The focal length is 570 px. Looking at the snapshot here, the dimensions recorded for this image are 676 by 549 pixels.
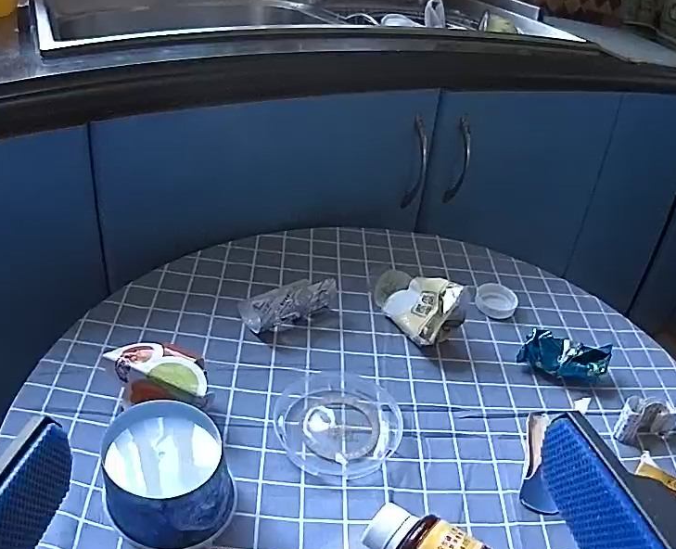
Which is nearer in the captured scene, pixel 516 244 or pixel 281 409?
pixel 281 409

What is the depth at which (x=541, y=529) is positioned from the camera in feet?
1.098

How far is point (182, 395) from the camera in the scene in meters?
0.361

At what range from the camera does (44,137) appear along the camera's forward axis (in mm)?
418

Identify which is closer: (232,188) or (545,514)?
(545,514)

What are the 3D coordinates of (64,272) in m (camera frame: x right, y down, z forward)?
(-0.256, -0.002, 0.496)

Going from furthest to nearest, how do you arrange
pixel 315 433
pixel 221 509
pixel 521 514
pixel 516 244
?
pixel 516 244, pixel 315 433, pixel 521 514, pixel 221 509

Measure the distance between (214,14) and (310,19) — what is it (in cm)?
15.1

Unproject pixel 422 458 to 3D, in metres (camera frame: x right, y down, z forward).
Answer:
(0.059, 0.126, 0.377)

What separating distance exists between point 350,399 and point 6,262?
32.7 centimetres

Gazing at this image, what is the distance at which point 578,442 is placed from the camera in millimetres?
104

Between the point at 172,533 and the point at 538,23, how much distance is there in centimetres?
92.4

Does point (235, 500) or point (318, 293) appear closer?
point (235, 500)

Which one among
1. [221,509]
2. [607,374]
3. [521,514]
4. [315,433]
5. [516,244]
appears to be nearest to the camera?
[221,509]

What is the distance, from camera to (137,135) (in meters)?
0.463

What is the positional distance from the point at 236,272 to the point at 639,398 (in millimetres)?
366

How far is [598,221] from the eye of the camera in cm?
93.5

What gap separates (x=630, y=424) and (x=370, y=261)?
28.8cm

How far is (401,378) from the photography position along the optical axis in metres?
0.438

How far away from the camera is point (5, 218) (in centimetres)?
43.5

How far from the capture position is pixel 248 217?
56.9 centimetres

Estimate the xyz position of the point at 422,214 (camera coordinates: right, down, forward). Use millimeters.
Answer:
(104, -73, 695)

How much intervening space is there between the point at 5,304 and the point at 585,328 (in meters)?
0.554
